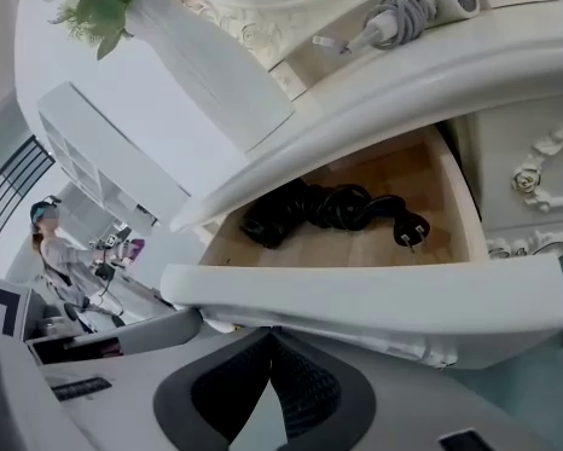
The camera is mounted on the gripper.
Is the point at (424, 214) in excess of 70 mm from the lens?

yes

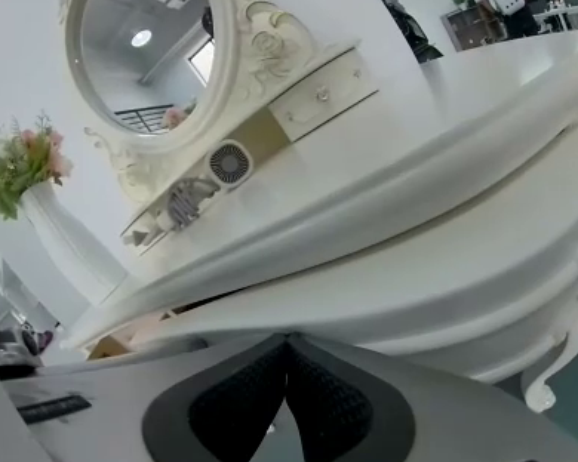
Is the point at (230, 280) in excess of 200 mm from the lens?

no

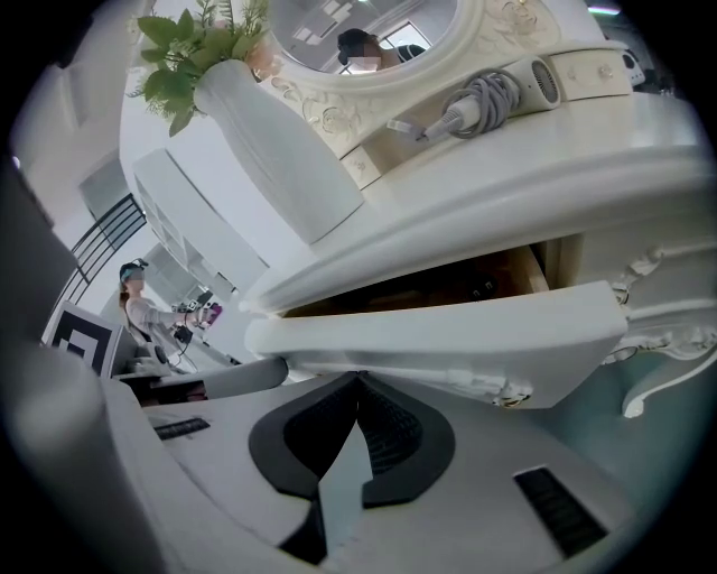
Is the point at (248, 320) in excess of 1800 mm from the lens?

no

